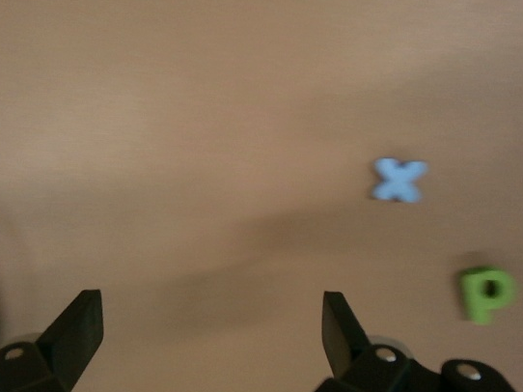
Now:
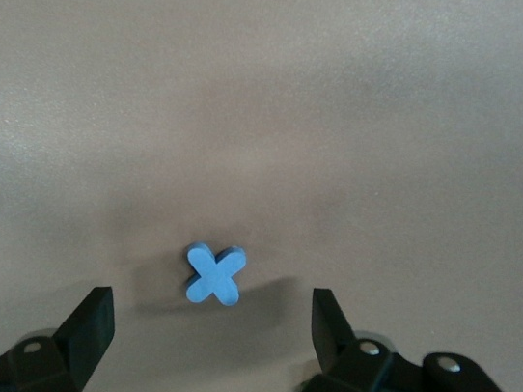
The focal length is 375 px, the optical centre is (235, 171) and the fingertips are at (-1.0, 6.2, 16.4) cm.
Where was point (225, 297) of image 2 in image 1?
[408, 196]
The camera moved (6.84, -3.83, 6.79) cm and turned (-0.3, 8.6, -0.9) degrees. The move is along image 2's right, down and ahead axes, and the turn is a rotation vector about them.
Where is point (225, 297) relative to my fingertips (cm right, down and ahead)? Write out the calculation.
Match in image 1: (408, 196)
Lens distortion: small
Without the rotation = (408, 196) rotated by (0.3, -8.6, 0.9) degrees = (343, 195)
Shift in x = 343 - 225 = 118 px
Pixels from centre = 343 - 235 = 108 px
Depth = (focal length * move right - pixels from centre * move ahead) / shift = (375 * 6.84 - 108 * 6.79) / 118 = (2565 - 733.32) / 118 = 1831.68 / 118 = 15.5 cm
Right of the camera = (x - centre x) * depth / focal length = (225 - 235) * 15.5 / 375 = -0.4 cm
Down from the camera = (y - centre y) * depth / focal length = (297 - 171) * 15.5 / 375 = 5.2 cm
Offset = (right, down, depth) - fingertips = (-0.4, 5.2, 15.5) - (-1.0, 6.2, 16.4) = (0.6, -1.0, -0.9) cm
Between the fingers? maybe
